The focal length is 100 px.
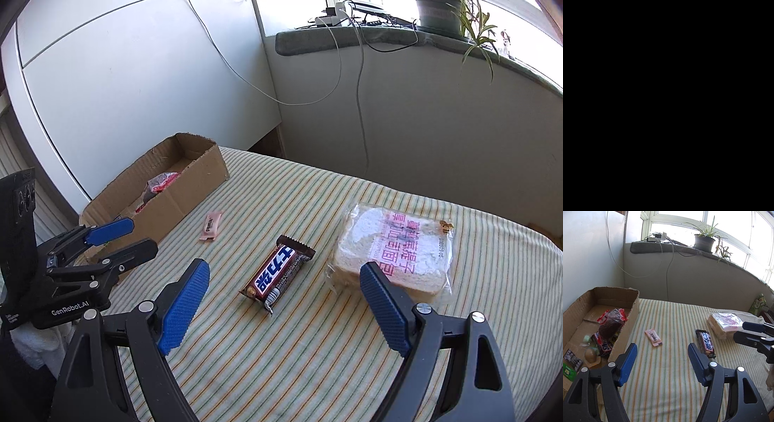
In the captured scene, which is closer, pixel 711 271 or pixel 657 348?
pixel 657 348

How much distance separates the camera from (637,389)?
0.126m

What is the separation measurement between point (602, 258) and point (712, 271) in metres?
0.631

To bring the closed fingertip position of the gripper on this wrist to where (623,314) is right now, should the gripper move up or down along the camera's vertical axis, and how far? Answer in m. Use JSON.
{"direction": "up", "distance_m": 0.042}

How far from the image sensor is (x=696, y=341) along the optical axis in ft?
0.747

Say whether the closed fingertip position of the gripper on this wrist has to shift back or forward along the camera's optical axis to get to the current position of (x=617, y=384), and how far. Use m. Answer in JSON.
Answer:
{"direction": "back", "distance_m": 0.075}

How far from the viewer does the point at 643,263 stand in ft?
1.780

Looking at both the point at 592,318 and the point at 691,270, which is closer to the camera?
the point at 592,318

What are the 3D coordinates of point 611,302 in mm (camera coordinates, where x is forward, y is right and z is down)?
(264, -171, -42)

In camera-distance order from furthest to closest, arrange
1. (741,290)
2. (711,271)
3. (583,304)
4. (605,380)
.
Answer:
(741,290), (711,271), (583,304), (605,380)

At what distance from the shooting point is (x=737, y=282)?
613 millimetres

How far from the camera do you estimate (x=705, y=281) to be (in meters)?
0.616

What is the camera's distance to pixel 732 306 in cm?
75.9

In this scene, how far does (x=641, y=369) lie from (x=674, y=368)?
0.201 ft

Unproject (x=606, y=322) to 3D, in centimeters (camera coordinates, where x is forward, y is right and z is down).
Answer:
(14.8, -10.7, 0.9)

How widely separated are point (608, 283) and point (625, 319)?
1.261ft

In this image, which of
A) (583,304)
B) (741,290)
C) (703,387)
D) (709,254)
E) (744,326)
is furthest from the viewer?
(741,290)

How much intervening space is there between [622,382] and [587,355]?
13.3 centimetres

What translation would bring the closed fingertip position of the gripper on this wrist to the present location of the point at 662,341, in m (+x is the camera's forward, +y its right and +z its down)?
(0.085, -0.005, 0.017)

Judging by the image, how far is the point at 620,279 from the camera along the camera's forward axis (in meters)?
0.545

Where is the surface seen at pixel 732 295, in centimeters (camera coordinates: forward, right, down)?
(68.9, 53.3, -17.2)

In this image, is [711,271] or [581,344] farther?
[711,271]

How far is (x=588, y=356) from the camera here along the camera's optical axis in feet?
0.421

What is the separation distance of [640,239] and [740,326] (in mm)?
1302

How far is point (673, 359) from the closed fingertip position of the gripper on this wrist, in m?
0.074

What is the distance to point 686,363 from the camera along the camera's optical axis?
0.181m

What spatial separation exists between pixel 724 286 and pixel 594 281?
0.790 metres
